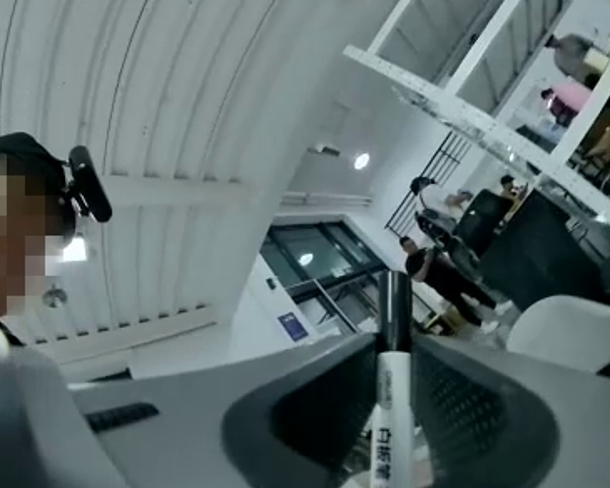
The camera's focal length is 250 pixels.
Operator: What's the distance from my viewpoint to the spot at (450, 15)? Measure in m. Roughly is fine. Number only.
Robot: 0.8
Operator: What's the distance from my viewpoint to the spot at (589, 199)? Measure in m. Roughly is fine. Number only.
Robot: 0.4
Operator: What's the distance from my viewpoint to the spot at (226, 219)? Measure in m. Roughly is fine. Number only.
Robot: 2.5
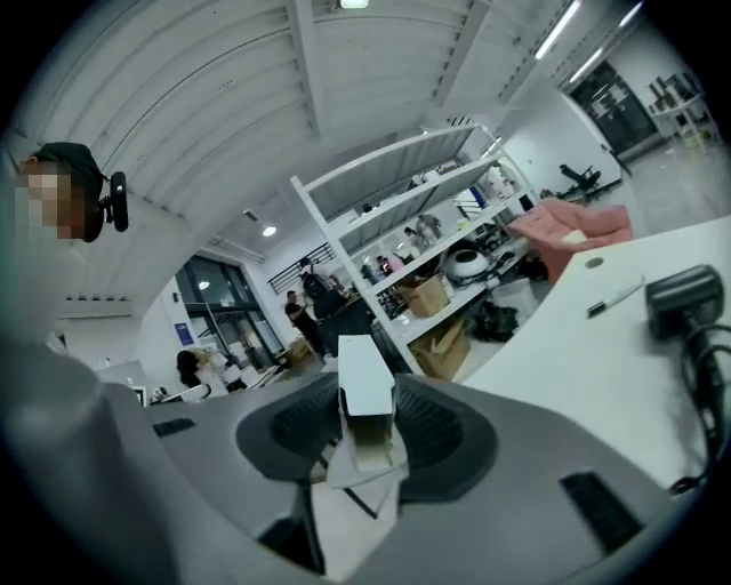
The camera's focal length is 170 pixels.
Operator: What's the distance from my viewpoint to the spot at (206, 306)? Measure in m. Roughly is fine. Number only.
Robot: 3.3
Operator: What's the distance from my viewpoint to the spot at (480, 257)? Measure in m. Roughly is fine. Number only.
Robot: 1.1
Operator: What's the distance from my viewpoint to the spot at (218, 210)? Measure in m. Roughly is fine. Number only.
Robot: 1.4
